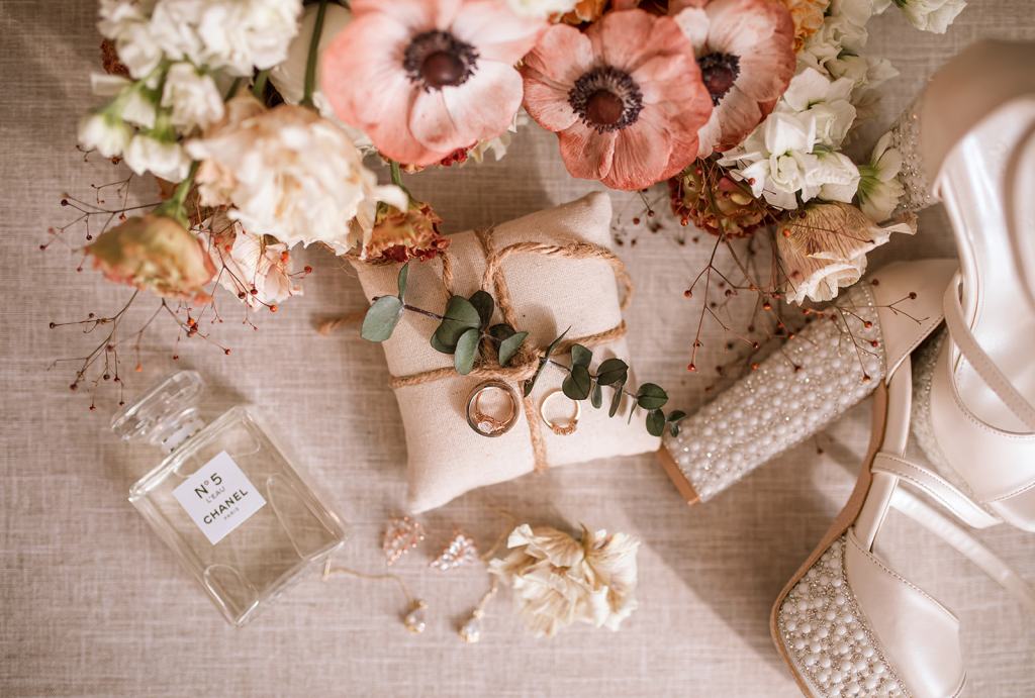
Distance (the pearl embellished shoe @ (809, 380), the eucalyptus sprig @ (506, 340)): 134 millimeters.
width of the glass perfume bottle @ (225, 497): 64 millimeters.
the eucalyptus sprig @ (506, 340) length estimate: 130 millimeters.
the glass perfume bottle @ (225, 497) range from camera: 382 millimeters.
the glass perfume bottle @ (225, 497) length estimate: 105 millimeters.
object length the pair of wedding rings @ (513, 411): 45 millimeters.
